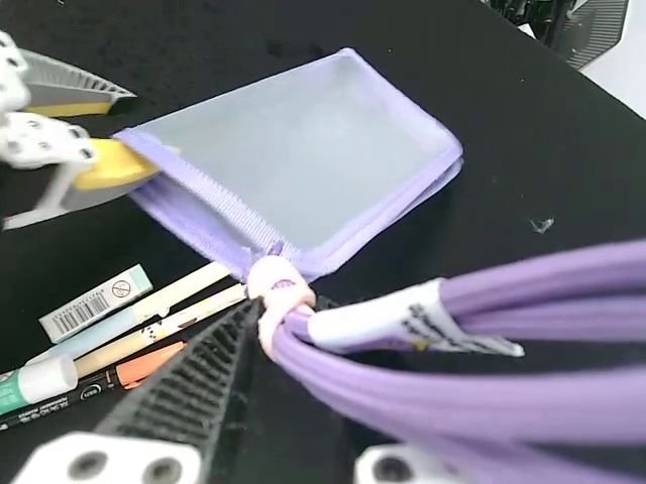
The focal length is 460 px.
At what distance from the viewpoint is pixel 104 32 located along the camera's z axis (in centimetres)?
31.5

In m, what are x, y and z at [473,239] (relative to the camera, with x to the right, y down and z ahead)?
(0.124, 0.001, 0.363)

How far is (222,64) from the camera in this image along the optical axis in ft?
1.101

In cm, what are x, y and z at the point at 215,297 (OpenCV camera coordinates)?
(-6.6, 3.8, 29.3)

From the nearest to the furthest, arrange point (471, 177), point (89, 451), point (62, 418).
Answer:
point (89, 451)
point (62, 418)
point (471, 177)

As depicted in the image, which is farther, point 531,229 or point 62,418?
point 531,229

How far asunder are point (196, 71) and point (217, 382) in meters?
0.285

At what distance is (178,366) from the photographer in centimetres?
9.8

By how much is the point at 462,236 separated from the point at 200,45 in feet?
0.802

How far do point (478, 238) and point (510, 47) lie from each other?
190 millimetres

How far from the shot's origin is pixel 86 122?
0.298 metres

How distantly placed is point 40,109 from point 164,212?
0.092 meters

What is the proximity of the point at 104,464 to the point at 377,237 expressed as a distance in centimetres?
28.1

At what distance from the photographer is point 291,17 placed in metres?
0.362

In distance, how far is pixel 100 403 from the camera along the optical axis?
0.858ft

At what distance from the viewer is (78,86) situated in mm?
260

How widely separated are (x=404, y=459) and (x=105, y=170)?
0.620ft

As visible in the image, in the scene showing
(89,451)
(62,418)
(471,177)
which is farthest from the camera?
(471,177)

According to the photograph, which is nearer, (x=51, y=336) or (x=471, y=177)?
(x=51, y=336)

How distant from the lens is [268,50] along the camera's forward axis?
349mm

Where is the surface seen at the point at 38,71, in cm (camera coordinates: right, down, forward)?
(-13.8, -8.3, 22.7)

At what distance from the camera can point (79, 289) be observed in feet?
0.898

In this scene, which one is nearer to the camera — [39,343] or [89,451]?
[89,451]
